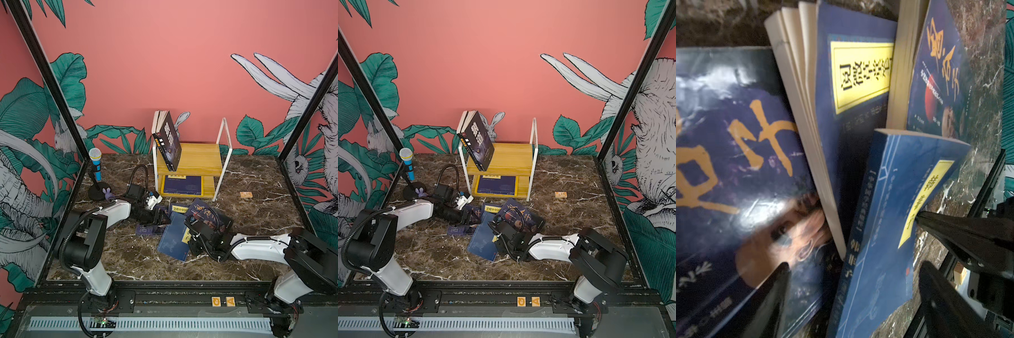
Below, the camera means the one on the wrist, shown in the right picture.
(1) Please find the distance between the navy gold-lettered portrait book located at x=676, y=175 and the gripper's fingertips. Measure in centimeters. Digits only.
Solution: 8.2
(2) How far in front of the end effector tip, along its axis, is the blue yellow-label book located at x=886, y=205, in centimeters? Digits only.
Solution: 2.8
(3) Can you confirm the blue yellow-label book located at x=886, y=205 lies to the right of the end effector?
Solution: yes
